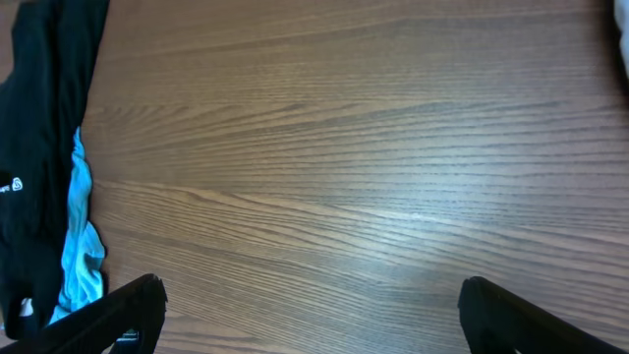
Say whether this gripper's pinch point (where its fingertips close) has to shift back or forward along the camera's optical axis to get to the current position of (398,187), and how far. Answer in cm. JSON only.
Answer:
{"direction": "forward", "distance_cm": 24.3}

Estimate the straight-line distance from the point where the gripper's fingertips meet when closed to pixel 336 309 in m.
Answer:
0.27

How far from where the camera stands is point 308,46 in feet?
1.34

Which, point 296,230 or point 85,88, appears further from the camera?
point 85,88

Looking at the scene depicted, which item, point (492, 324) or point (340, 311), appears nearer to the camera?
point (492, 324)

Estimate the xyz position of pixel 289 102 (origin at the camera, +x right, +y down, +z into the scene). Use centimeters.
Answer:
(-2.8, -9.2, 40.5)

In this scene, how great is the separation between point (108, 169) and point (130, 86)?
0.466 feet

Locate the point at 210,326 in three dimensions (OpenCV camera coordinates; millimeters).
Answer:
(-125, 188, 394)

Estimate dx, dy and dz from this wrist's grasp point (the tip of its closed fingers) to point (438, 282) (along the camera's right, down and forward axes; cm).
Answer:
(12.4, 7.0, 21.4)

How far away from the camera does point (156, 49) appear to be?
1.689 ft

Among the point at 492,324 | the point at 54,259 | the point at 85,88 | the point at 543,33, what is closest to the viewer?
the point at 492,324

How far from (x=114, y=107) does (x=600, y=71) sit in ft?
2.11

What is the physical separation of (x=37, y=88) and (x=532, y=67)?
30.34 inches

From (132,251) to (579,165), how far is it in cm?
54.7

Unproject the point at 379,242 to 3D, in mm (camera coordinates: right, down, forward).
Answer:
(72, 71, 336)

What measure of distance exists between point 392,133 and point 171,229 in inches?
12.70

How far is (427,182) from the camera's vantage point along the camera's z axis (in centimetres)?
32.8

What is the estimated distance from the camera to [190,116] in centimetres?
46.3

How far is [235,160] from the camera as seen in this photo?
0.42 metres

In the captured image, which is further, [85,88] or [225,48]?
[85,88]

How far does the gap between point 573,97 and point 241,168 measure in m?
0.36

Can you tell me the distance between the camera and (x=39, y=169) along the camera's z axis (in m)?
0.54

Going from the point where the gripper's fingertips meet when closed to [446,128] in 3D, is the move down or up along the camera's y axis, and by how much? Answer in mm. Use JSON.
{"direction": "up", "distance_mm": 84}

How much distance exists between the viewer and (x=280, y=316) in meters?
0.36

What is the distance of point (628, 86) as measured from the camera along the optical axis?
279 millimetres

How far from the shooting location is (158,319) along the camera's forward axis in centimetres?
9.2

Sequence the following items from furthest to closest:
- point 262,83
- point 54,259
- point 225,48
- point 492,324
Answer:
point 54,259
point 225,48
point 262,83
point 492,324
